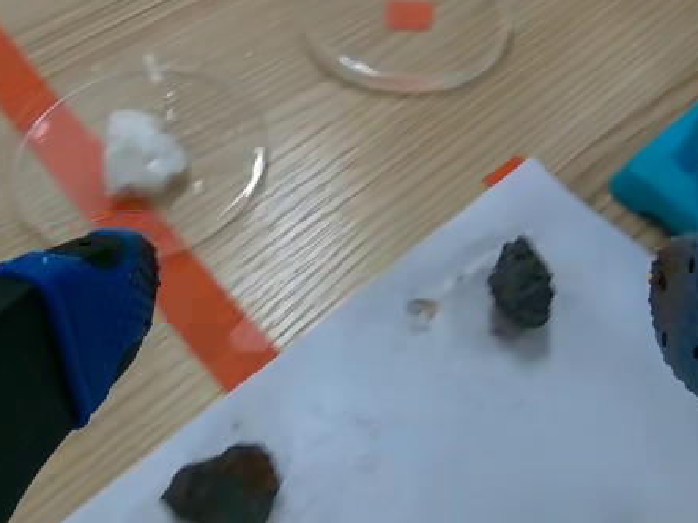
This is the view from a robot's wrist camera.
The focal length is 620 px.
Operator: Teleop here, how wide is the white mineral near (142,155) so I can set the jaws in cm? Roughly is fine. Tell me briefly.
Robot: Just about 3 cm.
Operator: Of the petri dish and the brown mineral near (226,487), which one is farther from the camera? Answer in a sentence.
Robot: The petri dish, it's more distant.
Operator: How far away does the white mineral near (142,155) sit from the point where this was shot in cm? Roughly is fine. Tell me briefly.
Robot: 21 cm or so.
